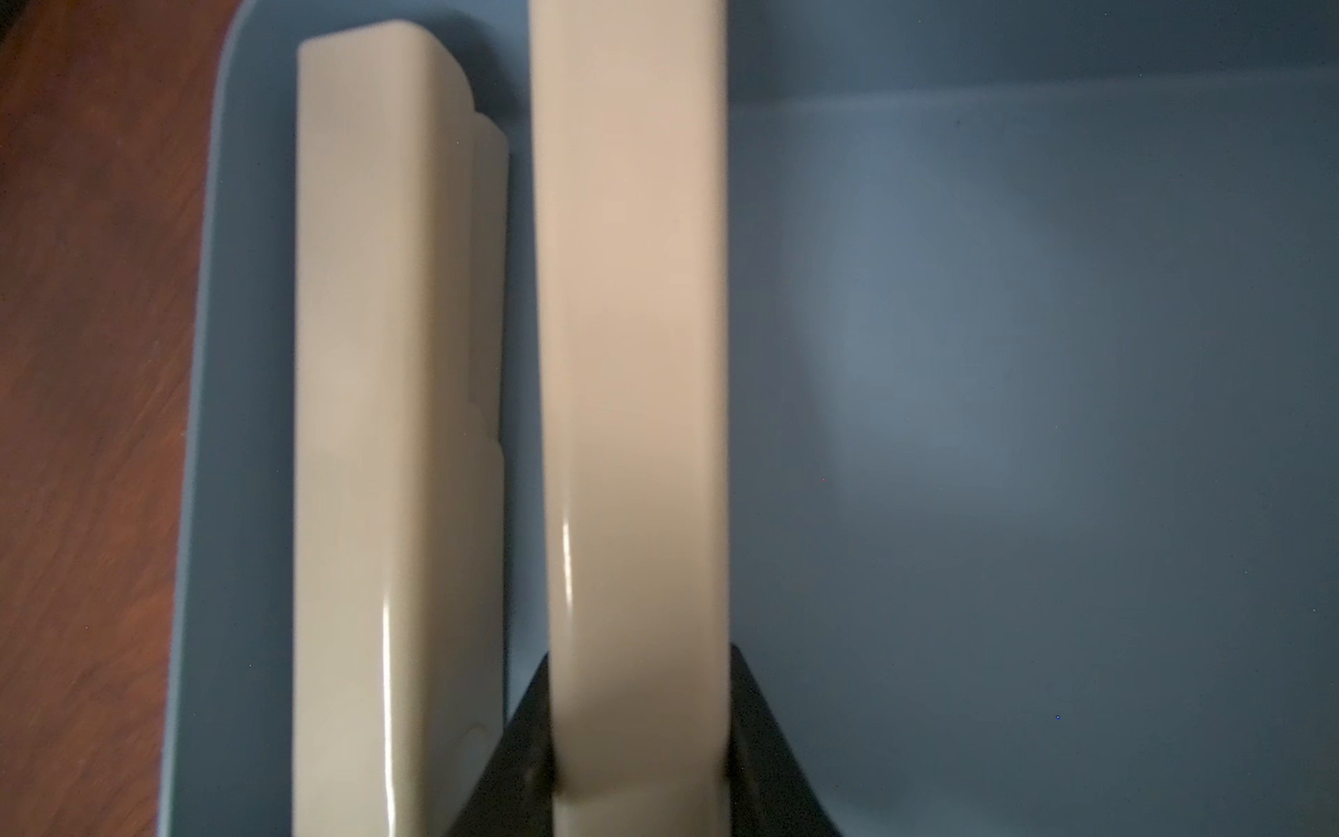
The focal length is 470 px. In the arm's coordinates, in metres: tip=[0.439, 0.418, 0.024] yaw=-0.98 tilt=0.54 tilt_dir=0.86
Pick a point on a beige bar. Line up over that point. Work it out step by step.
Beige bar: pixel (631, 363)
Spot straight below the gripper: (656, 683)
Gap right in the image ≈ 0.002 m
Gap up in the image ≈ 0.054 m
Image right, in the arm's axes = (cos(yaw), sin(yaw)) = (cos(-0.98), sin(-0.98)) = (0.557, -0.830)
Image up, in the arm's axes = (-sin(yaw), cos(yaw)) = (0.830, 0.557)
Move = gap right · image right + gap up · image up = 0.002 · (0.557, -0.830) + 0.054 · (0.830, 0.557) = (0.046, 0.028) m
New position = tip + move = (0.439, 0.418) + (0.046, 0.028) = (0.485, 0.446) m
Distance to move = √(0.046² + 0.028²) = 0.054 m
Lined up to begin with (within 0.02 m)? 0.054 ≥ 0.02, so no
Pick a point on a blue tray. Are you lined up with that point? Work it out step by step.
Blue tray: pixel (1013, 363)
Spot straight below the gripper: (656, 683)
Gap right in the image ≈ 0.070 m
Gap up in the image ≈ 0.060 m
Image right, in the arm's axes = (cos(yaw), sin(yaw)) = (cos(-0.98), sin(-0.98)) = (0.557, -0.830)
Image up, in the arm's axes = (-sin(yaw), cos(yaw)) = (0.830, 0.557)
Move = gap right · image right + gap up · image up = 0.070 · (0.557, -0.830) + 0.060 · (0.830, 0.557) = (0.089, -0.025) m
New position = tip + move = (0.439, 0.418) + (0.089, -0.025) = (0.528, 0.393) m
Distance to move = √(0.089² + (-0.025)²) = 0.092 m
Lined up (within 0.02 m)? 0.092 ≥ 0.02, so no
